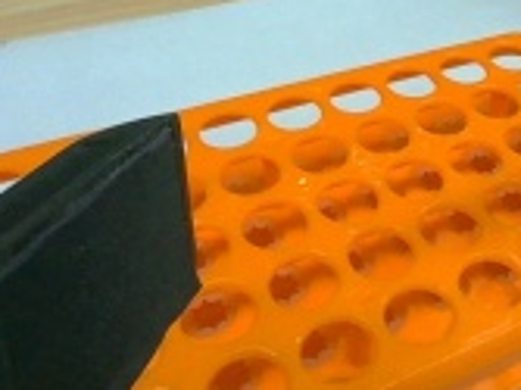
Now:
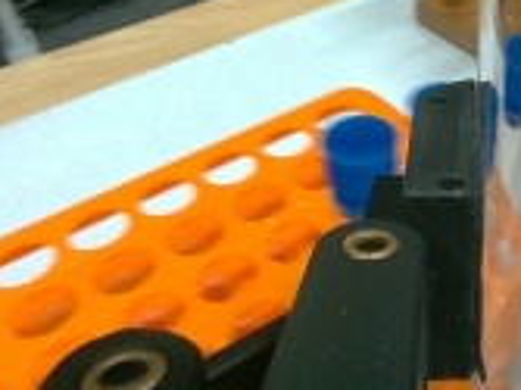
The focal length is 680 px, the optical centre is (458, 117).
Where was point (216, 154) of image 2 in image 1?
[396, 68]
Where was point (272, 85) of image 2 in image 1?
[421, 22]
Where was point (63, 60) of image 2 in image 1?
out of view
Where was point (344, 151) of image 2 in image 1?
out of view
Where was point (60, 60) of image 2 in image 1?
out of view
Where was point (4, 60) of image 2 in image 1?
out of view
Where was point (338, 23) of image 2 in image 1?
out of view
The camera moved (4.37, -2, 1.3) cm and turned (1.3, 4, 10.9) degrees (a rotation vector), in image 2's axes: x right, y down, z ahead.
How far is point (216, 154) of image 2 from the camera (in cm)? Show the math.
In image 1: (396, 68)
Lens distortion: small
Without the rotation = (396, 68) rotated by (-1.3, -4, -10.9) degrees = (341, 100)
Disparity in x = 341 - 216 = 125 px
Pixels from centre = 341 - 458 = -117 px
Depth = (focal length * move right - pixels from centre * move ahead) / disparity = (680 * 4.37 - (-117) * 1.3) / 125 = (2971.6 - (-152.1)) / 125 = 3123.7 / 125 = 25.0 cm
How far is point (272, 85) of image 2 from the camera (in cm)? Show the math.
In image 1: (421, 22)
Lens distortion: small
Without the rotation = (421, 22) rotated by (-1.3, -4, -10.9) degrees = (358, 50)
Disparity in x = 358 - 272 = 86 px
Pixels from centre = 358 - 458 = -100 px
Depth = (focal length * move right - pixels from centre * move ahead) / disparity = (680 * 4.37 - (-100) * 1.3) / 86 = (2971.6 - (-130)) / 86 = 3101.6 / 86 = 36.1 cm
